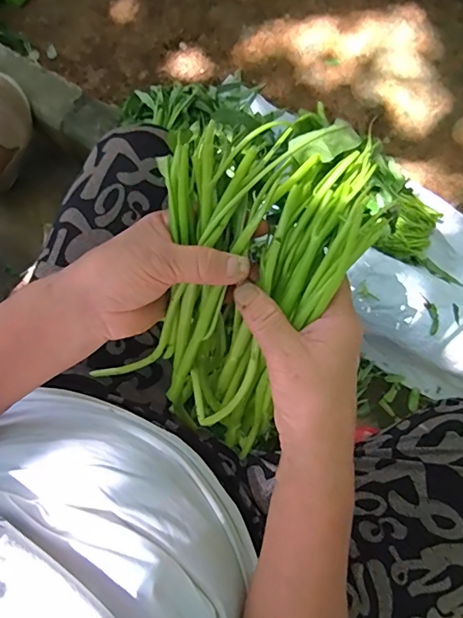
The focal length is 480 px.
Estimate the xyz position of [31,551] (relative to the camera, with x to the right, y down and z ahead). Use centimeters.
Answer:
(-11.1, 13.5, 26.5)

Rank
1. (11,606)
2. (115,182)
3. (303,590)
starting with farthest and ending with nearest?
(115,182), (303,590), (11,606)

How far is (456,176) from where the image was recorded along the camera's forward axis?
91.5cm

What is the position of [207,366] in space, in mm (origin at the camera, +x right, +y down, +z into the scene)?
(-20, 49, 403)

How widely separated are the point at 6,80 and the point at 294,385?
2.716 ft

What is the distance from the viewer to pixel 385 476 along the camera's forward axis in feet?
1.435

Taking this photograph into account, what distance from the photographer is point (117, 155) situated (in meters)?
0.509

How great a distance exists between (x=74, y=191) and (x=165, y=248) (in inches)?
9.83

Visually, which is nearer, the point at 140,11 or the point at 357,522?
the point at 357,522

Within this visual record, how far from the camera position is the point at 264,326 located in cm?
29.7

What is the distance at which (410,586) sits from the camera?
387 mm

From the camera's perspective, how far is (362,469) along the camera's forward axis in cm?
44.9

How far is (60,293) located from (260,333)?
0.412 feet

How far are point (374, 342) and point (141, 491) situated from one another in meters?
0.613

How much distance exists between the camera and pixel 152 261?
0.973 feet

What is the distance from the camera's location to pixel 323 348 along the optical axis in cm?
28.8

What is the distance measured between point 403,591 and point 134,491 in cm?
23.9

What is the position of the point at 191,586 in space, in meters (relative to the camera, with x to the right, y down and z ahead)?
(-0.025, 0.175, 0.300)

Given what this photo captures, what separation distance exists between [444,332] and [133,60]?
2.657 feet

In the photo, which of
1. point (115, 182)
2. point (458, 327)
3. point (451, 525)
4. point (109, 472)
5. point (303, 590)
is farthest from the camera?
point (458, 327)

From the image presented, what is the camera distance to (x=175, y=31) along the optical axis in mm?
996

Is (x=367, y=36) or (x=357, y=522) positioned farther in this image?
(x=367, y=36)

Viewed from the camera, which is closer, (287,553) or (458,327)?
(287,553)
